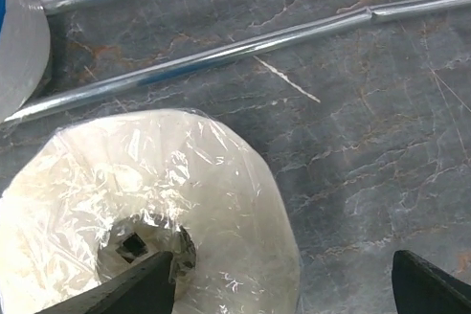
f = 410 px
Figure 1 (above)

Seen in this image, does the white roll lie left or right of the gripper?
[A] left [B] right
A

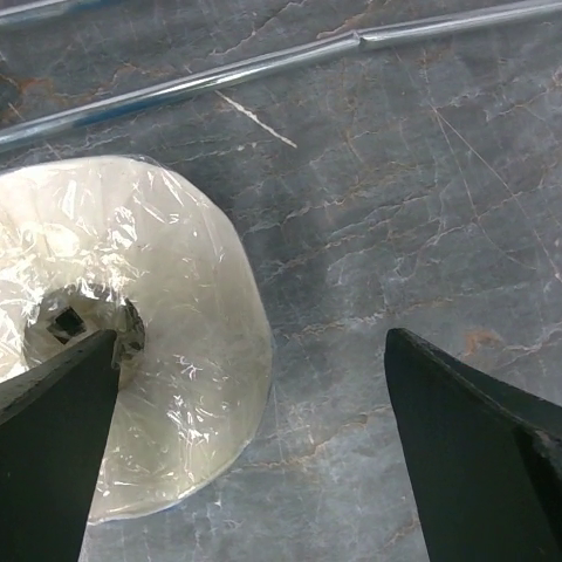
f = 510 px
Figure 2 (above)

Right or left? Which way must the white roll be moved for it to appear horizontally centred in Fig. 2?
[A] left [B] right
B

